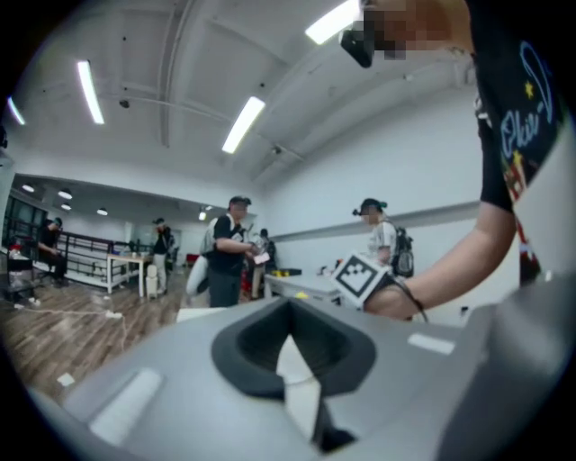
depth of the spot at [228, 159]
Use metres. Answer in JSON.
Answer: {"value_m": 2.888}
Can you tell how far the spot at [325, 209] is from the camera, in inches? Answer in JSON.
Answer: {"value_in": 84.5}
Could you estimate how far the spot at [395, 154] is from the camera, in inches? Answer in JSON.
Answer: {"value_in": 52.8}
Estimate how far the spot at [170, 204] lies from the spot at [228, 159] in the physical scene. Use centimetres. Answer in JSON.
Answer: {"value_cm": 372.2}
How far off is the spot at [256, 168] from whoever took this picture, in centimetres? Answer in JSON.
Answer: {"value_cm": 333.7}
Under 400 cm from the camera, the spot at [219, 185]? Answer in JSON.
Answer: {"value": true}
